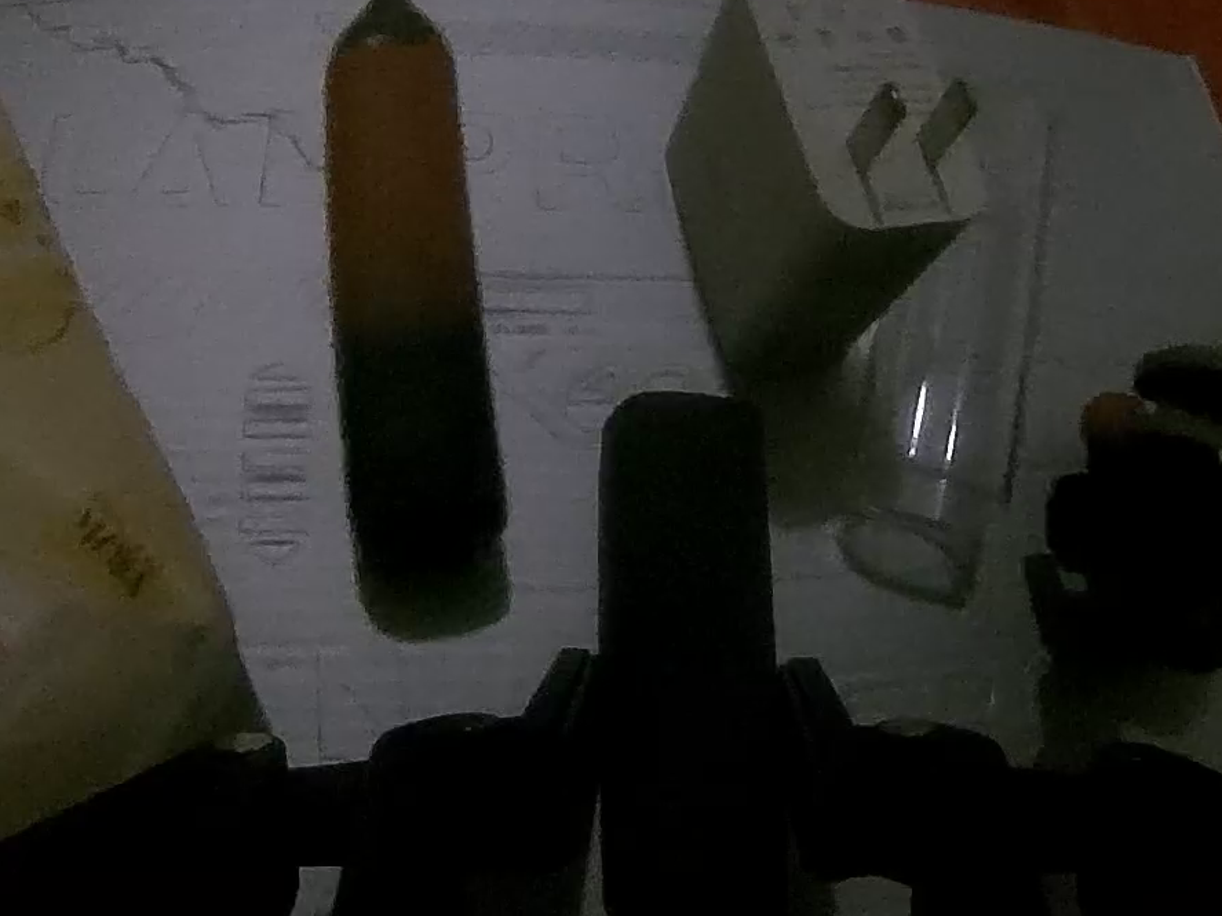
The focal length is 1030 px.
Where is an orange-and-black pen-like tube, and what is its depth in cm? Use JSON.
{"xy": [408, 298], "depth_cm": 16.2}
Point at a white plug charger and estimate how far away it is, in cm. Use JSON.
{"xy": [814, 174], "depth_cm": 14.3}
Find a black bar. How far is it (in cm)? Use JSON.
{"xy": [686, 587], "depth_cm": 15.0}
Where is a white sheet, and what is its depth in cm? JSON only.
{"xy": [1145, 201], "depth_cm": 23.2}
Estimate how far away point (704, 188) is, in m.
0.181
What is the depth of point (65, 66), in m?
0.182
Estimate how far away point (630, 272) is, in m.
0.193
